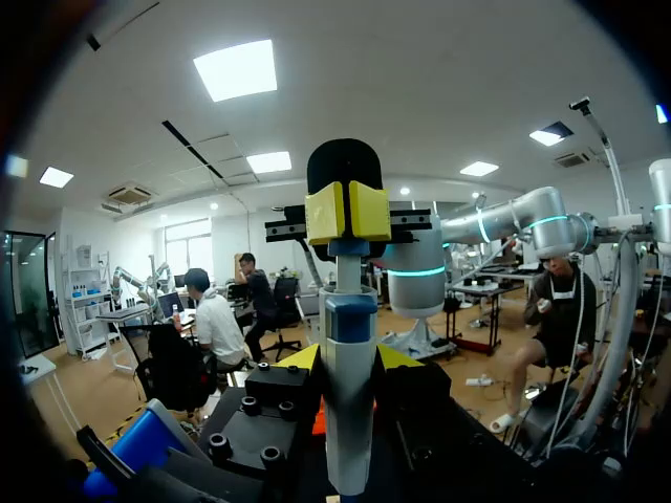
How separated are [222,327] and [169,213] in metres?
3.836

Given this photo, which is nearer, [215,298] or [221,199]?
[215,298]

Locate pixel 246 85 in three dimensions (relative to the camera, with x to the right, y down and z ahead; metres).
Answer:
(-0.783, -1.393, 1.199)

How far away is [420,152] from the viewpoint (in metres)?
2.969

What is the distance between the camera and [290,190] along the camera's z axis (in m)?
4.003

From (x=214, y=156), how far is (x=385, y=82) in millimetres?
2222

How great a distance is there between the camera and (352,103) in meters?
1.774

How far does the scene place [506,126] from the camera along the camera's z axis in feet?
6.084

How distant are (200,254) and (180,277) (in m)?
0.869

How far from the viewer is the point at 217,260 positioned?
4734mm

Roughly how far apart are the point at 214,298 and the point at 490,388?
7.867 feet

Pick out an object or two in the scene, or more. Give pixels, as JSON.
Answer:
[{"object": "white pipette", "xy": [346, 398]}]

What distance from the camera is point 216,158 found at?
234.6 centimetres

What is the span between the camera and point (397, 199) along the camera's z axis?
546.3cm

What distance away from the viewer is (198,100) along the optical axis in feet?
3.926

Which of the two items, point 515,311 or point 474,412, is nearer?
point 474,412

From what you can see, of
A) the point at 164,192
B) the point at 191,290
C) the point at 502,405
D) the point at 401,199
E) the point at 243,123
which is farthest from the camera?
the point at 401,199

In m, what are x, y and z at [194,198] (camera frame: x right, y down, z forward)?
(-2.783, -1.171, 3.264)
